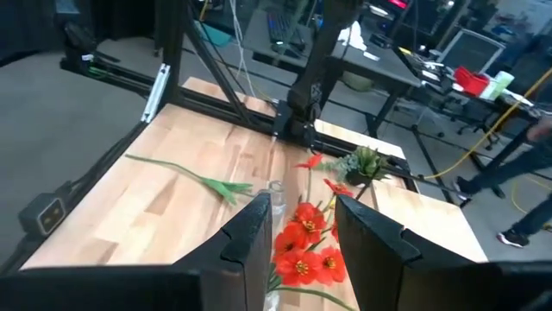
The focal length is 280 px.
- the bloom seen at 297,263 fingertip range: 0.16 meters
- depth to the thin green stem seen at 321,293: 0.49 meters
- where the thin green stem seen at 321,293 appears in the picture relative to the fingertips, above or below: below
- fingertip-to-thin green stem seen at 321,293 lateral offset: right: 0.06 meters
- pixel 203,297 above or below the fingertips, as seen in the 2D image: below
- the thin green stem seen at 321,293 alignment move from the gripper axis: right: 0.06 meters and down: 0.34 meters
